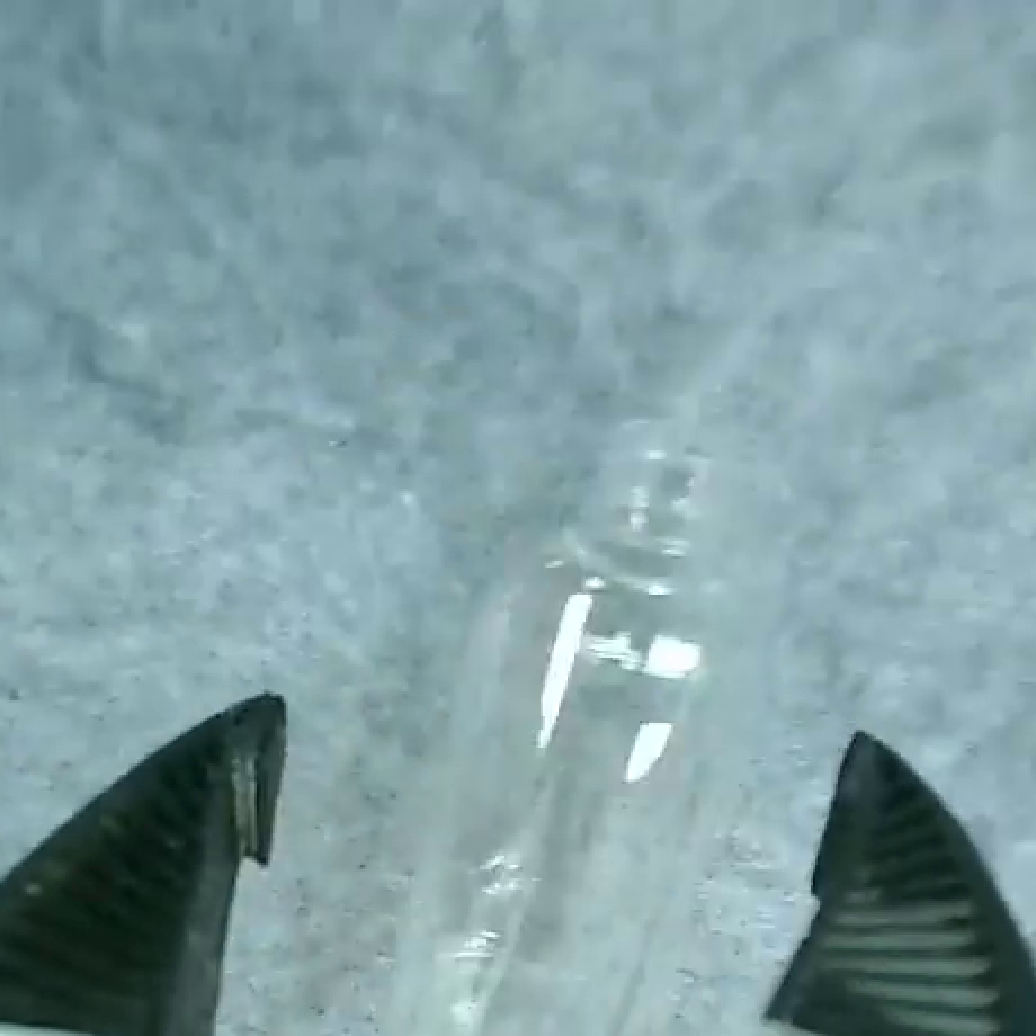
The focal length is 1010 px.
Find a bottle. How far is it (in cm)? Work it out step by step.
Location: (568, 811)
Edge pixels: (448, 725), (717, 816)
Span in the image = √((717 − 448)² + (816 − 725)²) = 284 px
Actual span ≈ 5.0 cm
Depth = focal length × actual span ÷ span in the image = 1010 × 5.0 ÷ 284 = 17.8 cm
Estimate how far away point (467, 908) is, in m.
0.187
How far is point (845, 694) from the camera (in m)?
0.166
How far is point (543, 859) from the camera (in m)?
0.182
